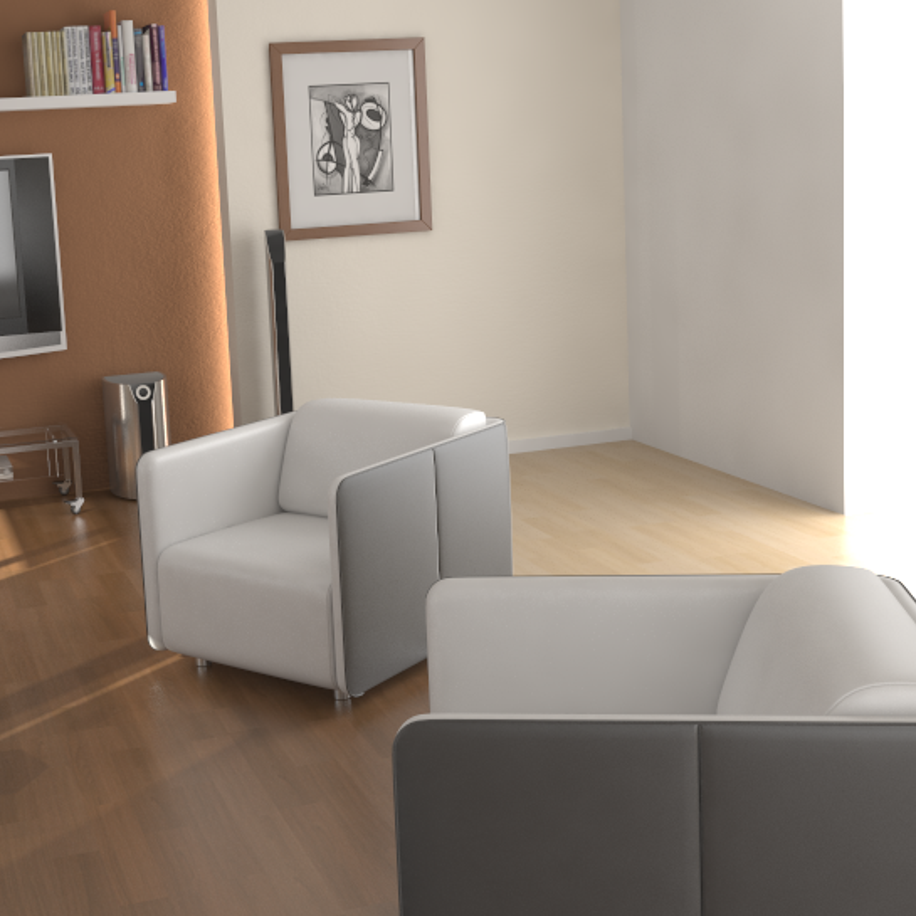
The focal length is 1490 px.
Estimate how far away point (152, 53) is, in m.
6.651
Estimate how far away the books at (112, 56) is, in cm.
661.9
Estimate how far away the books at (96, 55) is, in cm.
660.1
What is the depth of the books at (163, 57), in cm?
668.1
